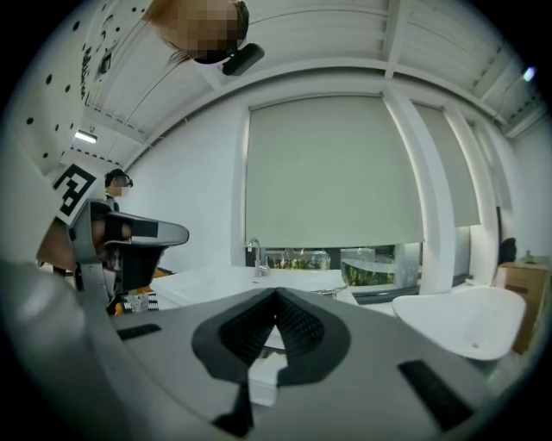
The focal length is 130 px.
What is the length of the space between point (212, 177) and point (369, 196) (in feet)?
4.29

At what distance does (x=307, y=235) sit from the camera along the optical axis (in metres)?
0.98

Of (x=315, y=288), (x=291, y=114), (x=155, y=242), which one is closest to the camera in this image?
(x=155, y=242)

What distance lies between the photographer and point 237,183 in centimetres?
106.0

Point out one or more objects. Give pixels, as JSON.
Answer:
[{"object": "window blind", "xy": [335, 172]}]

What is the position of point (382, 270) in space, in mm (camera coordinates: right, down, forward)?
(1184, 524, 1171)

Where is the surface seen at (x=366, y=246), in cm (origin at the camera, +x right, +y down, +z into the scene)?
(67.4, 17.8, 85.9)

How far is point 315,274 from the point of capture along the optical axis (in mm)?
753

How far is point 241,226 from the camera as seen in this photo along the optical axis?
1.11 metres

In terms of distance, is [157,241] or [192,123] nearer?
[157,241]

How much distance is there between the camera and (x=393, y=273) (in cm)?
112.7

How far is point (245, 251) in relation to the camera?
1.14 meters

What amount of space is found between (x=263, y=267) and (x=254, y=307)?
29.71 inches

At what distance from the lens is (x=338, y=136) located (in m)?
0.96

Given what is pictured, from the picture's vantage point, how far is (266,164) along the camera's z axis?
3.676 feet

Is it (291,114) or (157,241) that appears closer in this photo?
(157,241)

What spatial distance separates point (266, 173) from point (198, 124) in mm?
1144

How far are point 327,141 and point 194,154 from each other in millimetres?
1323
